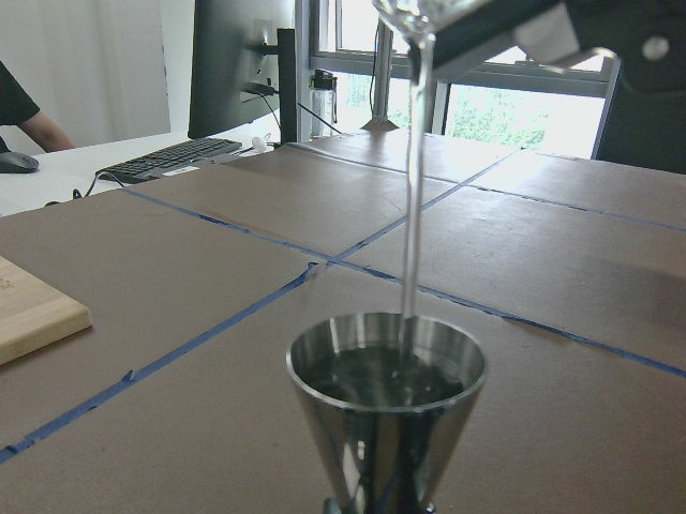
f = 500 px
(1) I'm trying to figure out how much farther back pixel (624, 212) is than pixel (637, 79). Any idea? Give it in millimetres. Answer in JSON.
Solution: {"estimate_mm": 668}
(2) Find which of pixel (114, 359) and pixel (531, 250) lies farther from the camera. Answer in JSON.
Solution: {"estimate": "pixel (531, 250)"}
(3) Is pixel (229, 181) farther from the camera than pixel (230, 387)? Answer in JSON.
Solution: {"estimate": true}
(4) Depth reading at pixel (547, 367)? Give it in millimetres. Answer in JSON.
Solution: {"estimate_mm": 398}
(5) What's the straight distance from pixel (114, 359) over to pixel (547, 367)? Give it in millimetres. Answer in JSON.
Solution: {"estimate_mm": 339}
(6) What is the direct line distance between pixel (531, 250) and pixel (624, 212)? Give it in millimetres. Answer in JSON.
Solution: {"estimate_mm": 263}
